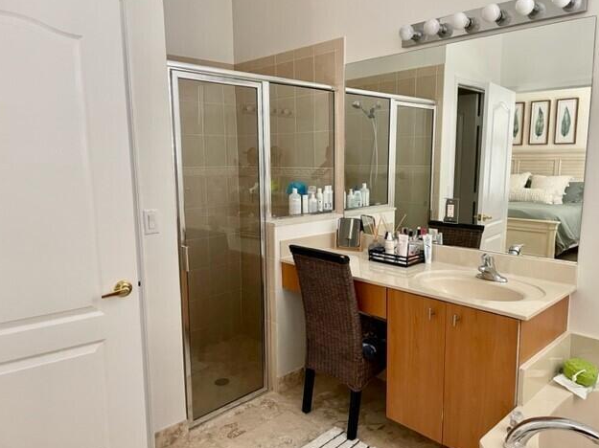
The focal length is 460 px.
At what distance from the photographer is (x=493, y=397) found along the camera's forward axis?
1860 mm

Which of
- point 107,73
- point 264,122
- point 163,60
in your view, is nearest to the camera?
point 107,73

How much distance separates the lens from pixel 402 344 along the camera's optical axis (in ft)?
7.09

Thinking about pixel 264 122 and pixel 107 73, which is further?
pixel 264 122

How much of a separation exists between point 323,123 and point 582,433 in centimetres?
216

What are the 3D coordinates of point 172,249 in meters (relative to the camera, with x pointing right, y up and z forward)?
(-0.62, -0.12, 2.23)

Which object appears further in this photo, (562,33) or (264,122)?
(264,122)

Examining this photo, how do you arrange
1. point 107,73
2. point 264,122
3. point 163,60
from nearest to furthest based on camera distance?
point 107,73
point 163,60
point 264,122

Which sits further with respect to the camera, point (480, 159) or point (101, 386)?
point (480, 159)

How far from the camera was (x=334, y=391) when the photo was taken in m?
2.87

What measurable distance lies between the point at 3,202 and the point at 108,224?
0.37 metres

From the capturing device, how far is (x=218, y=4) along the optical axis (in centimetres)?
346

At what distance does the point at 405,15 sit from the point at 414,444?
2.27 metres

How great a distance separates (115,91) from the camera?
71.4 inches

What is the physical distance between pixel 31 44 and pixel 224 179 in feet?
4.02

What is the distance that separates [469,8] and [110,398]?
2.45 meters

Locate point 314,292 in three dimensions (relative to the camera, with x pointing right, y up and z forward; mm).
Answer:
(81, -360, 2394)

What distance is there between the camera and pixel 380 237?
2784 mm

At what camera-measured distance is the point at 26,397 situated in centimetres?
171

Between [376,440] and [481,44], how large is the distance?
81.6 inches

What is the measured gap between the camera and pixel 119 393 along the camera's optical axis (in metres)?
1.94

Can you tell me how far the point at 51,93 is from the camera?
1662 mm

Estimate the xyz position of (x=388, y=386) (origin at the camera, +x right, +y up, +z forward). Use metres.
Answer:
(0.44, -0.80, 2.24)
